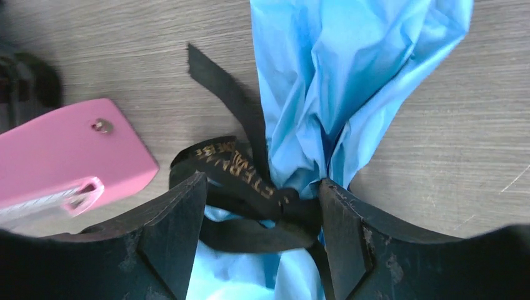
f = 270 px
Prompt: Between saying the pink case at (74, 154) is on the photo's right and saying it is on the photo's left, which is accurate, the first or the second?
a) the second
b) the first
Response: a

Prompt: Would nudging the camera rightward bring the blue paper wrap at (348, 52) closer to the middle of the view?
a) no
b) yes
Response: b

